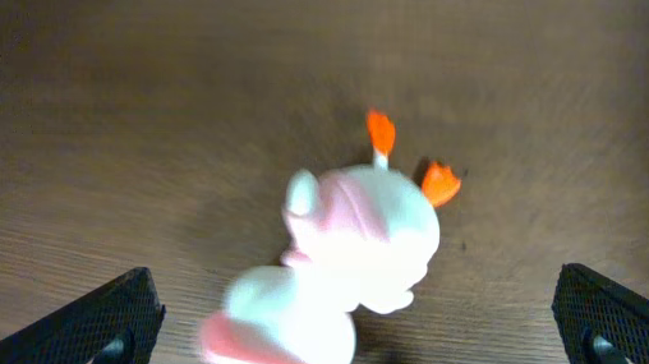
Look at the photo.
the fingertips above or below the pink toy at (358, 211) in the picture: Below.
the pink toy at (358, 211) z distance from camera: 14.6 centimetres.
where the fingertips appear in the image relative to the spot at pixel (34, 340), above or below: Above.
